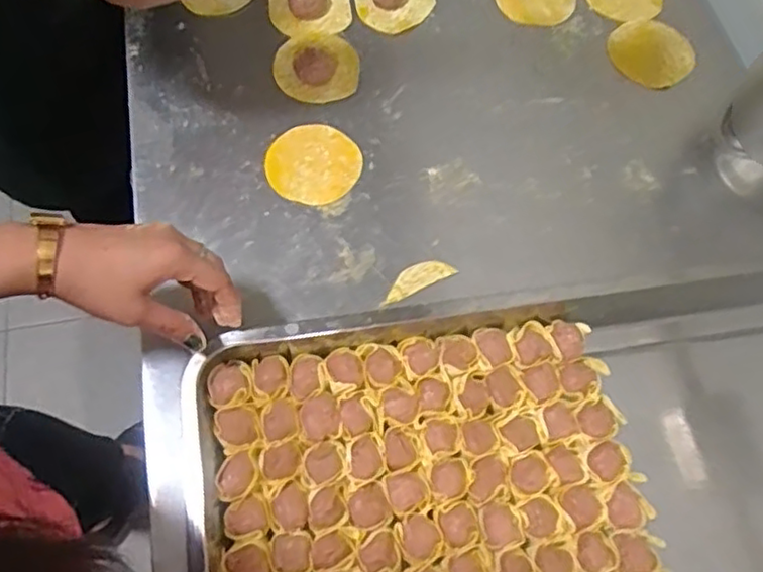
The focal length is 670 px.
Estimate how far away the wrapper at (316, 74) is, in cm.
65.0
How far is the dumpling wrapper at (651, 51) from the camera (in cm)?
67.2
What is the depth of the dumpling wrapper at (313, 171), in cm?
60.8
